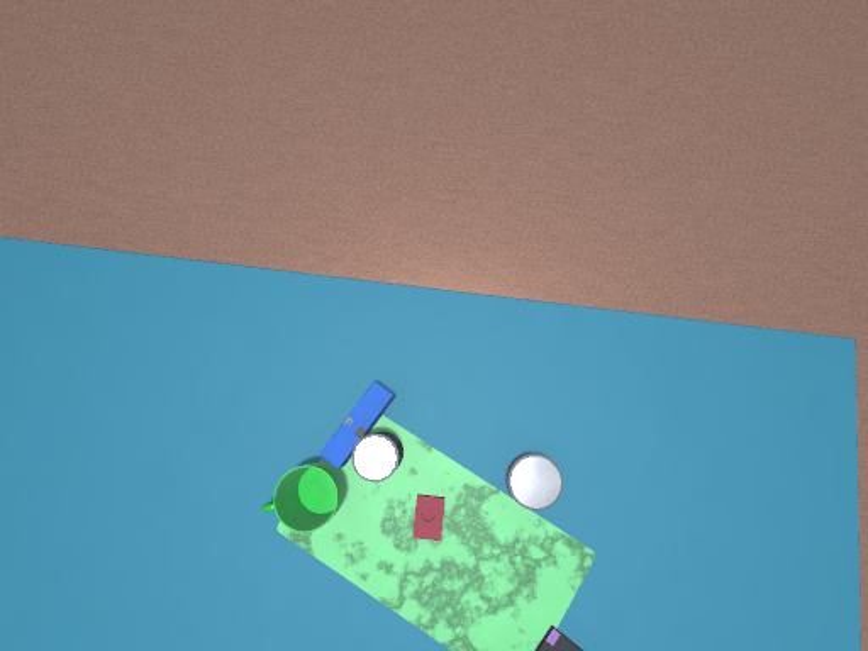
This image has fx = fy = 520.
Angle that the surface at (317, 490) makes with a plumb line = 90 degrees
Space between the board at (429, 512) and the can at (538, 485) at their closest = 9.9 centimeters
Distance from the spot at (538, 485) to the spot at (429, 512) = 17.5 centimeters
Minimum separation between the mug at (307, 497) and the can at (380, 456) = 3.4 centimeters
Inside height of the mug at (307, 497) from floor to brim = 10.6 centimeters
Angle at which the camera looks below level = 80 degrees
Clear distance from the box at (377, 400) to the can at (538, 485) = 21.4 centimeters
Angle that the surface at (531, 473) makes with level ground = 0 degrees
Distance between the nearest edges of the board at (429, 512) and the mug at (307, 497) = 11.1 centimeters
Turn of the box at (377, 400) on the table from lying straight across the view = 54 degrees
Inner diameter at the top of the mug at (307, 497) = 8.6 centimeters
